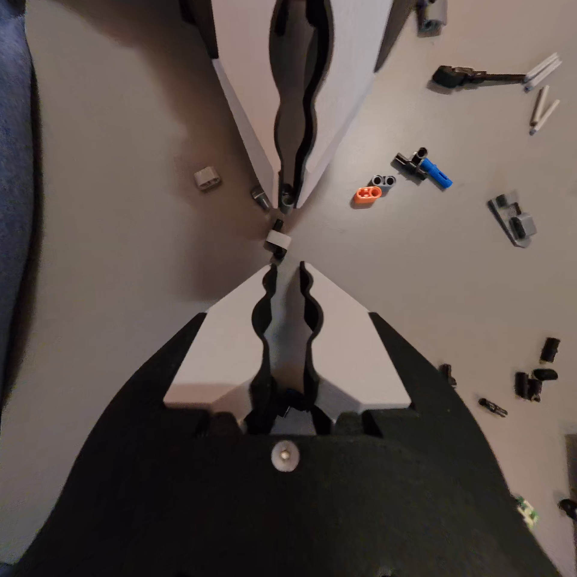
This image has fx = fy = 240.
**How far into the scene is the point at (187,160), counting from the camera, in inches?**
6 in

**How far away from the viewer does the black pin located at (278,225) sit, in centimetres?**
15 cm

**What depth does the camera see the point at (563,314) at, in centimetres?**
16 cm

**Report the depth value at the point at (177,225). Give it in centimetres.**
16 cm

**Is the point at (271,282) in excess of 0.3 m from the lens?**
no

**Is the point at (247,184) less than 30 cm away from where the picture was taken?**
yes

